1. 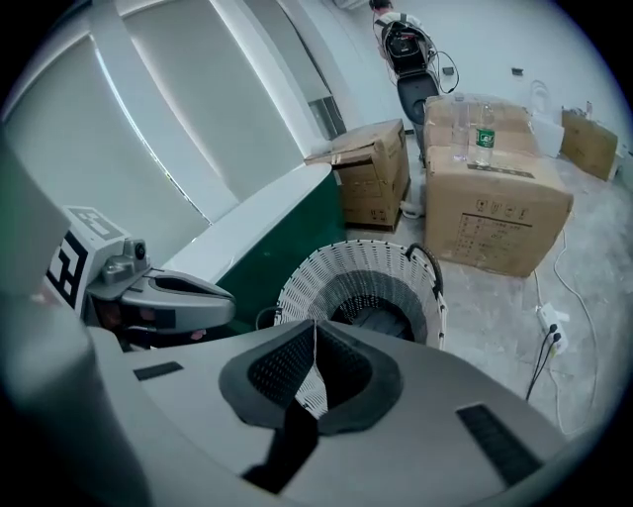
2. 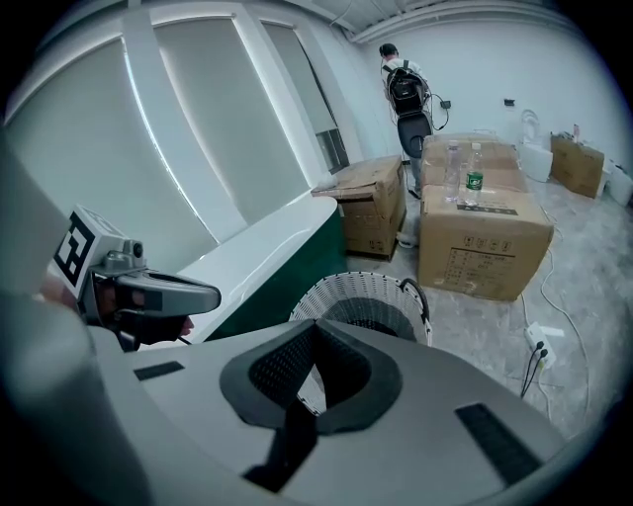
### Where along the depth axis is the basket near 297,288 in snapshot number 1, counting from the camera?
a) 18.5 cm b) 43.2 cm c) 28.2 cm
b) 43.2 cm

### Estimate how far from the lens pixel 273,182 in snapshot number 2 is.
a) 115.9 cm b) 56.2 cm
a) 115.9 cm

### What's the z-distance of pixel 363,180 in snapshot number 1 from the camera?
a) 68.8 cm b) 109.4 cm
a) 68.8 cm

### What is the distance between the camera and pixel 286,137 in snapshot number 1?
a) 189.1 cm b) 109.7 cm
b) 109.7 cm

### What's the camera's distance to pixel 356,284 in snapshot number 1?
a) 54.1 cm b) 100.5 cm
a) 54.1 cm

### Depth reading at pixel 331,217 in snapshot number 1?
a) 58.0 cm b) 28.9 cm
a) 58.0 cm

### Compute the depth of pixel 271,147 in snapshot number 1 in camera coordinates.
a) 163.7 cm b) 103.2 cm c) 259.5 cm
b) 103.2 cm

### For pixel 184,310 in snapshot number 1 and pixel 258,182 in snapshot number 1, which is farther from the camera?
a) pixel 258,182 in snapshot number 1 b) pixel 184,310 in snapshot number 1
a) pixel 258,182 in snapshot number 1

